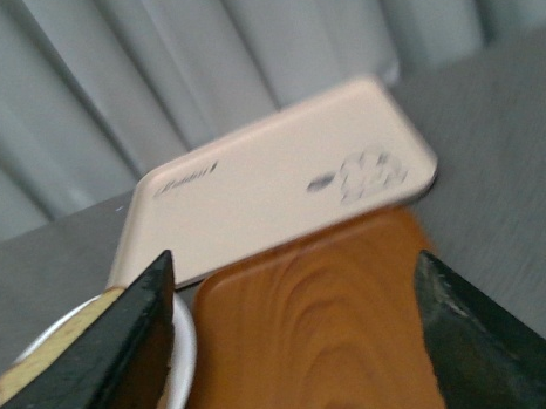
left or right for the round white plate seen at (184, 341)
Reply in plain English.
Left!
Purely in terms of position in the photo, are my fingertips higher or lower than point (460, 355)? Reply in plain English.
In the photo, the fingertips appear higher than point (460, 355).
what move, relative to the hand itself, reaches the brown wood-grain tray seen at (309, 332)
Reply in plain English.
To get to the brown wood-grain tray: 4.2 cm right, 23.9 cm down and 17.7 cm forward.
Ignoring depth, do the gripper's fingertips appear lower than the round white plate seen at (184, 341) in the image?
No.
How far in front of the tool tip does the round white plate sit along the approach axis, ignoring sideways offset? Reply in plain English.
Roughly 17.8 cm ahead of the tips.
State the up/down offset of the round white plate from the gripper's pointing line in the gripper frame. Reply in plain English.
Shift 25.2 cm down to line up.
